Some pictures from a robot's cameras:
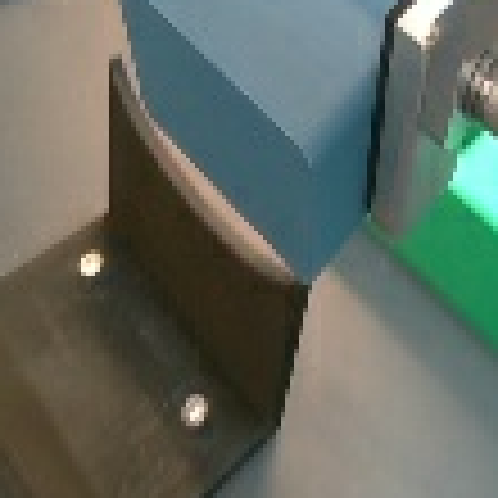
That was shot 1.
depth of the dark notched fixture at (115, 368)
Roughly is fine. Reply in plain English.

The photo places the dark notched fixture at (115, 368) at a depth of 305 mm.

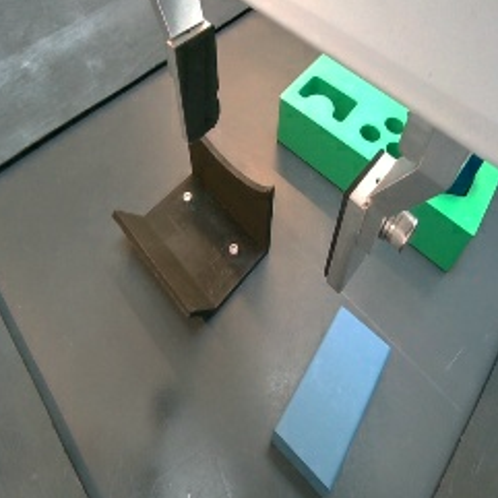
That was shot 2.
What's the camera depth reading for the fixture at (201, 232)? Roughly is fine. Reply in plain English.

The camera is separated from the fixture at (201, 232) by 345 mm.

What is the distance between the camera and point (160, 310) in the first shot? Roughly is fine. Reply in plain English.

In camera coordinates, point (160, 310) in the first shot has a depth of 325 mm.

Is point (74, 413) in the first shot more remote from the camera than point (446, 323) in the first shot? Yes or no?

No.

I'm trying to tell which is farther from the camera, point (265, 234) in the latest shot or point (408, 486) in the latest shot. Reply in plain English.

For point (265, 234) in the latest shot versus point (408, 486) in the latest shot, the deeper object is point (265, 234) in the latest shot.

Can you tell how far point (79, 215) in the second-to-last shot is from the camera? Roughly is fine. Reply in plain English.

From the look of it, point (79, 215) in the second-to-last shot is 360 mm from the camera.

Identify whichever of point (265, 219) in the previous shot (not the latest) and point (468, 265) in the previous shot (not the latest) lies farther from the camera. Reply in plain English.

Between point (468, 265) in the previous shot (not the latest) and point (265, 219) in the previous shot (not the latest), the one that lies farther from the camera is point (468, 265) in the previous shot (not the latest).

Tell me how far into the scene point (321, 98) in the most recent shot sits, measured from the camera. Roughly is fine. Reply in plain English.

The camera sees point (321, 98) in the most recent shot at a depth of 378 mm.

